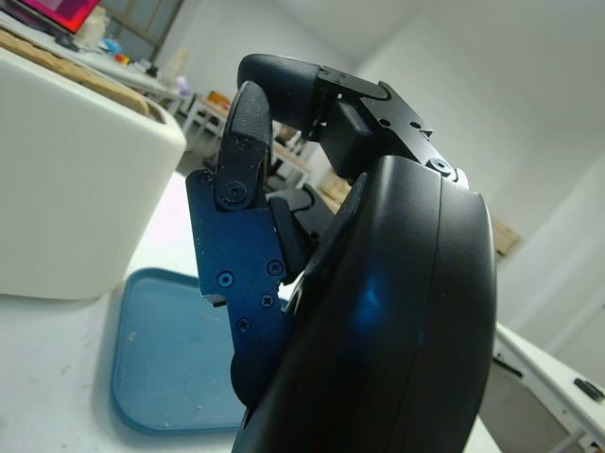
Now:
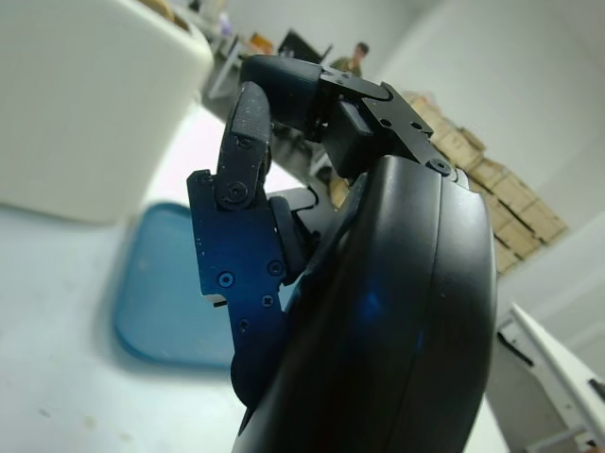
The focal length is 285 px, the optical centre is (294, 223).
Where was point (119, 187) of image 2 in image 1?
[105, 260]
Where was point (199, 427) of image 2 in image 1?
out of view
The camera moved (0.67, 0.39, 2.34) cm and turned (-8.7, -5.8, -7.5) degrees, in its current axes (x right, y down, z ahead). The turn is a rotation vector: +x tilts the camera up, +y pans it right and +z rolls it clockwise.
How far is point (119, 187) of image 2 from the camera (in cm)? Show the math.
Same point in image 1: (105, 260)
Lens distortion: small
Without the rotation = (105, 260) rotated by (8.7, 5.8, 7.5) degrees = (144, 194)
Shift in x = 144 - 119 = 25 px
Pixels from centre = 144 - 294 = -150 px
Depth = (focal length * move right - pixels from centre * move ahead) / shift = (285 * 0.67 - (-150) * 2.34) / 25 = (190.95 - (-351)) / 25 = 541.95 / 25 = 21.7 cm
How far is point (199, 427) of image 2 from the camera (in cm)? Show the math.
Same point in image 1: out of view, so can't triangulate
Estimated depth ≈ 18.1 cm
